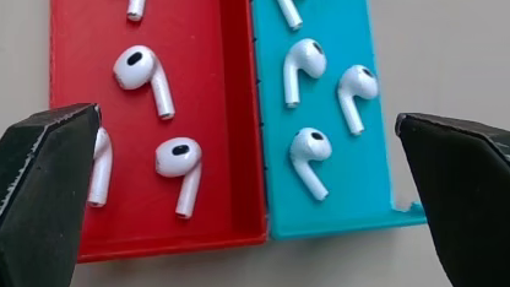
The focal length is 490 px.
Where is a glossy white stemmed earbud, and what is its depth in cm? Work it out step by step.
Pixel: (139, 68)
Edge pixels: (122, 54), (172, 104)
Apparent size = sqrt((172 - 122)^2 + (104 - 54)^2) = 71 px
Physical size: about 2.7 cm
Distance = focal length * physical size / apparent size = 490 * 2.7 / 71 = 18.6 cm
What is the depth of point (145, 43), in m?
0.20
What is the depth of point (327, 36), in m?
0.23
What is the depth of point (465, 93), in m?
0.24
